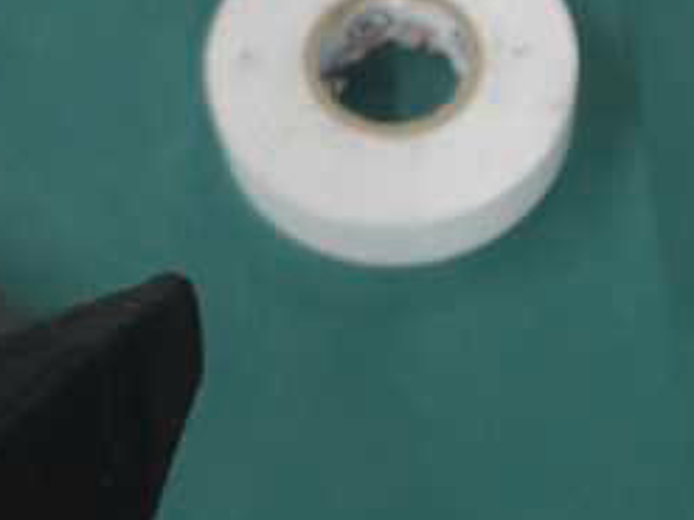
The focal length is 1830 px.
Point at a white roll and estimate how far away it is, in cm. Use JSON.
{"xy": [386, 195], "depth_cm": 35.9}
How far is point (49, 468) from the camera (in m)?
0.121
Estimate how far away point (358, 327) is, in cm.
36.5
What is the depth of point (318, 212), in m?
0.357
